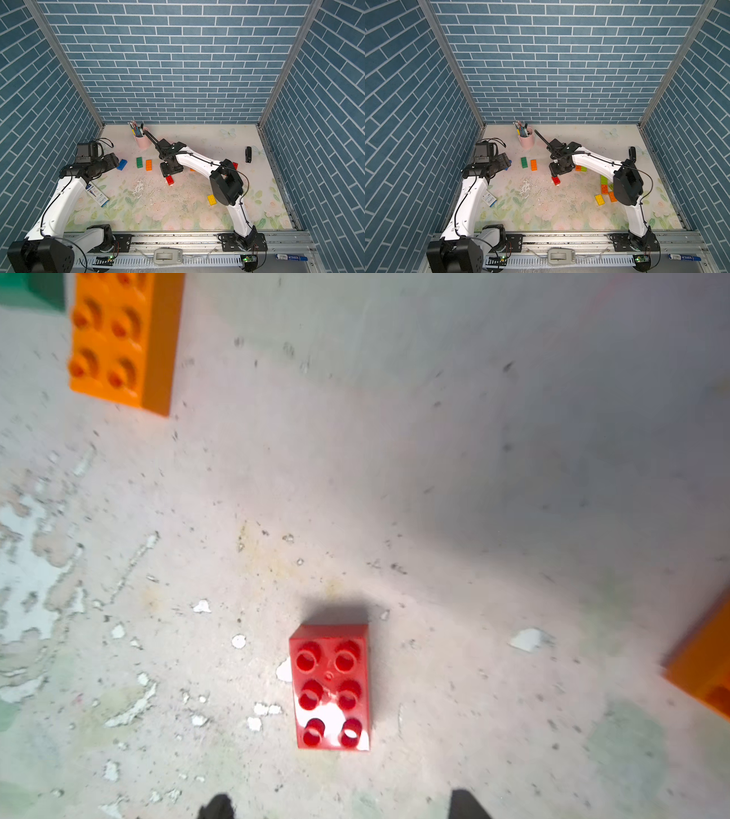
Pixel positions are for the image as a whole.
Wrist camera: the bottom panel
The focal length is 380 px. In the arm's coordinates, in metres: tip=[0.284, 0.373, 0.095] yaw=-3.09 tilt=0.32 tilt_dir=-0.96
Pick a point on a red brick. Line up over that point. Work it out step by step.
Red brick: pixel (330, 688)
Spot straight below the gripper: (358, 696)
Offset right in the picture ≈ -0.011 m
Offset up in the picture ≈ 0.003 m
Picture right, in the arm's axes = (cos(yaw), sin(yaw)) = (cos(-3.09), sin(-3.09)) = (-0.999, -0.052)
Picture up, in the arm's axes = (-sin(yaw), cos(yaw)) = (0.052, -0.999)
Move = offset right × picture right + offset up × picture up = -0.011 × (-0.999, -0.052) + 0.003 × (0.052, -0.999) = (0.011, -0.002) m
Goal = tip + move = (0.284, 0.373) + (0.011, -0.002) = (0.295, 0.371) m
Length of the move = √(0.011² + (-0.002)²) = 0.011 m
Lined up to begin with (within 0.02 m)? 0.011 < 0.02, so yes
